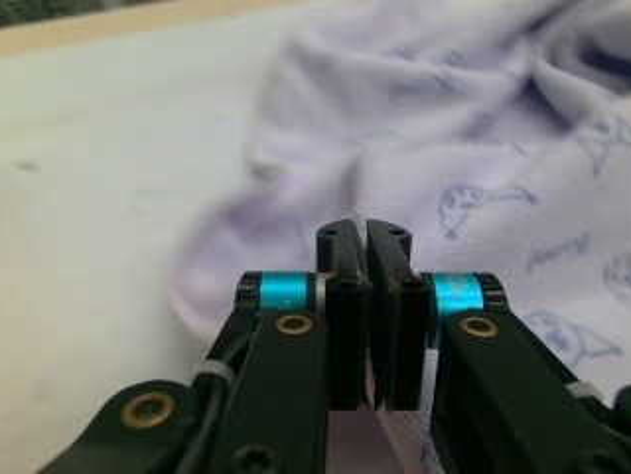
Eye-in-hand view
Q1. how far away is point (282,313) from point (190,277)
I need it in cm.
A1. 8.0

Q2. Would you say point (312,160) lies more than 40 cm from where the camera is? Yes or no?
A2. No

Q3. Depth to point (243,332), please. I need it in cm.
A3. 7.9

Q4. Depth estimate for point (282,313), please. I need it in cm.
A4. 7.6

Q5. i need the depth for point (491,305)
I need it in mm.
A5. 80

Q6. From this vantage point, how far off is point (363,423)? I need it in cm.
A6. 12.4

